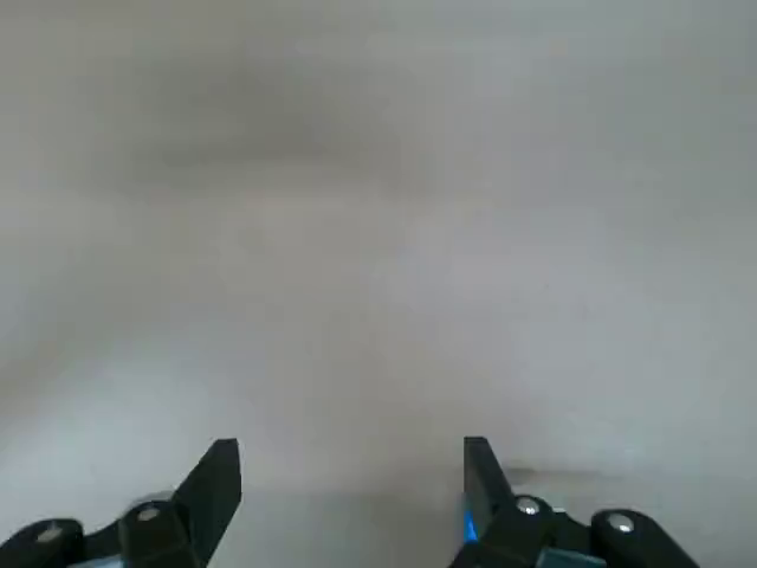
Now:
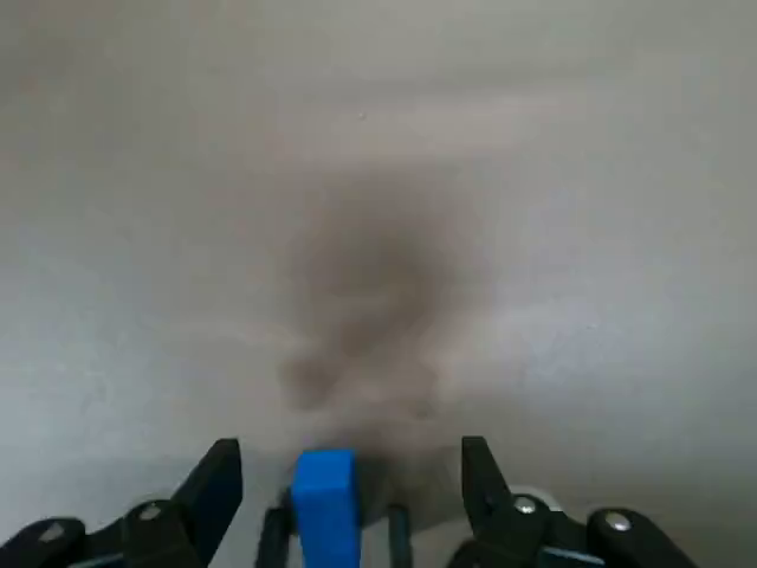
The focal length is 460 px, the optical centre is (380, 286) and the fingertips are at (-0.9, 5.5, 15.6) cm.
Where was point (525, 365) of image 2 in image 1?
[618, 450]
